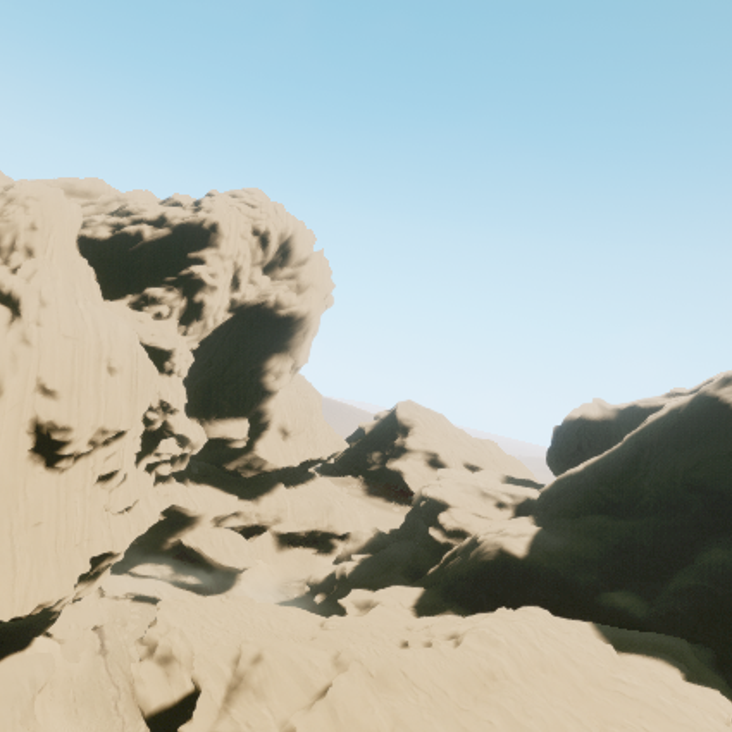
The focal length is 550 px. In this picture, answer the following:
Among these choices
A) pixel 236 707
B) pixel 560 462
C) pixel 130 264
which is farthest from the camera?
pixel 560 462

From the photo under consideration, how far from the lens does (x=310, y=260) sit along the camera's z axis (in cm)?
7220

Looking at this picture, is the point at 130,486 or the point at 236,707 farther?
the point at 130,486

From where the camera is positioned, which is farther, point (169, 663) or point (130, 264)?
point (130, 264)

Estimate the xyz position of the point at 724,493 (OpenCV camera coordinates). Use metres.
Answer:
(25.30, 9.35, 43.04)

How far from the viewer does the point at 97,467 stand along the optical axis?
41.1 meters

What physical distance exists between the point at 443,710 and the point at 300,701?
6601 mm

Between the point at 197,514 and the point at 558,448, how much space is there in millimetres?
50167

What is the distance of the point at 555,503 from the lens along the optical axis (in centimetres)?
5322

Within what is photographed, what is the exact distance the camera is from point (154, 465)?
59495 millimetres

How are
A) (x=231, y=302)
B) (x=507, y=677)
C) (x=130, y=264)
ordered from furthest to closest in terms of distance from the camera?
(x=231, y=302) > (x=130, y=264) > (x=507, y=677)

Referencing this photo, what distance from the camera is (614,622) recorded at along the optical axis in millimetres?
39794

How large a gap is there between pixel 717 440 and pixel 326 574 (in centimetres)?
4051

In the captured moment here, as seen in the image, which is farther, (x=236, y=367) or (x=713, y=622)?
(x=236, y=367)

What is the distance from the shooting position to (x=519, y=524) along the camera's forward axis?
164 feet

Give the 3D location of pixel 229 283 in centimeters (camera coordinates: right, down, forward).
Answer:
(-1598, -943, 6263)

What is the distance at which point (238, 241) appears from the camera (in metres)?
62.1

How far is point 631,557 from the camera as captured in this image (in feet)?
147

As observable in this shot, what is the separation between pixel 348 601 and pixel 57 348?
107 feet

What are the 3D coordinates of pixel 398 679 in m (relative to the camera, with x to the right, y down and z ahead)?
(1.47, 15.26, 26.34)

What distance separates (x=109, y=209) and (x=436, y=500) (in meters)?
54.7

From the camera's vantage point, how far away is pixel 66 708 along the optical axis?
43.3 meters

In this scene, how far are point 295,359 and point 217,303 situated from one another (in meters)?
19.5
